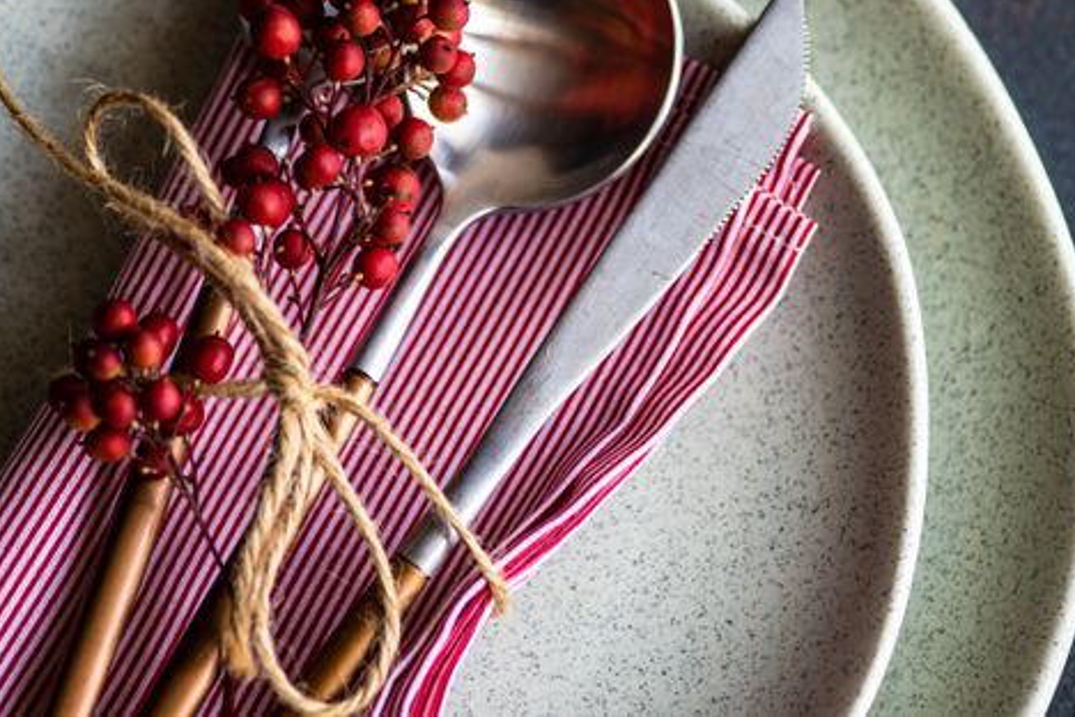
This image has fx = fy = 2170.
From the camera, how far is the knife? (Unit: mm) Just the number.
395
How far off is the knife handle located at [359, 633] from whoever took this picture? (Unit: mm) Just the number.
384
